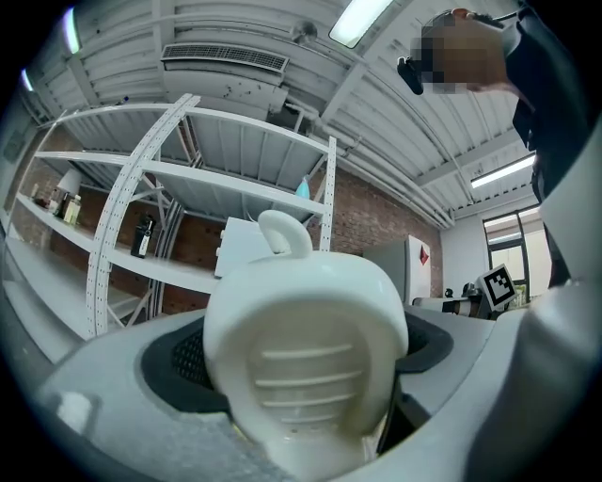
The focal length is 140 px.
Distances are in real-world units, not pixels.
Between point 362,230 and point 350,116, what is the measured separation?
1.35 metres

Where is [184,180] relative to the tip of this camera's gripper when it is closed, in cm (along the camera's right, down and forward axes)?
(-53.0, -30.1, 39.3)

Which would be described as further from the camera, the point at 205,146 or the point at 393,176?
the point at 393,176

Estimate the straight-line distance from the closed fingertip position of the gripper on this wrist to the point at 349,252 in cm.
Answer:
146.5

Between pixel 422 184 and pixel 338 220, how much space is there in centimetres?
173.6

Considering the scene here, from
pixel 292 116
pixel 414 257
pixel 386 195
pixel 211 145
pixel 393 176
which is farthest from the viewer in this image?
pixel 386 195

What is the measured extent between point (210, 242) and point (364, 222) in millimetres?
1636

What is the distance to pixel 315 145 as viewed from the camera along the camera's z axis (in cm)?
73.4

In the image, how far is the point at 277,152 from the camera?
2.770 ft

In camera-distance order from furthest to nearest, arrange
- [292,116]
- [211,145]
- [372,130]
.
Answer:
[372,130] → [292,116] → [211,145]

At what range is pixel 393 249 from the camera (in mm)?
1115

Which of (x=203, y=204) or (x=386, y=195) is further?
(x=386, y=195)

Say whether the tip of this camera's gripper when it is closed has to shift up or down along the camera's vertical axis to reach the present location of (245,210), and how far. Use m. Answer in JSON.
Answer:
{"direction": "up", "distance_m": 0.203}

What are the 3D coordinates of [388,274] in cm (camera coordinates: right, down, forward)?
(75.4, 34.0, 111.1)

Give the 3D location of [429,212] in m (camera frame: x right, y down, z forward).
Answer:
(2.474, -0.455, 2.194)

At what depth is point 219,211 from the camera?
2.853 feet

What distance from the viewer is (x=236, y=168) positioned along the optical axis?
1.03 meters

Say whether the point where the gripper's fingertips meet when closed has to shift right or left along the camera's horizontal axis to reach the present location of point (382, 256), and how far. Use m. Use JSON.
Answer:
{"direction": "right", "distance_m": 0.737}

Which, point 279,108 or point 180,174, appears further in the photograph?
point 279,108

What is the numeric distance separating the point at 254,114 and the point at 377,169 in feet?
5.06

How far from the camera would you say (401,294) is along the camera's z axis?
37.37 inches

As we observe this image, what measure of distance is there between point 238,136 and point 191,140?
1.349 ft

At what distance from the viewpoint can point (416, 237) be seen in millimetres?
2142

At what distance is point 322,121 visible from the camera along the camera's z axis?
49.70 inches

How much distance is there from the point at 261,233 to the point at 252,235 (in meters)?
0.03

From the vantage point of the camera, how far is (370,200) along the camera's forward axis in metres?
1.79

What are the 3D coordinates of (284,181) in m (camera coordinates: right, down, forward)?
(-0.148, -0.463, 1.155)
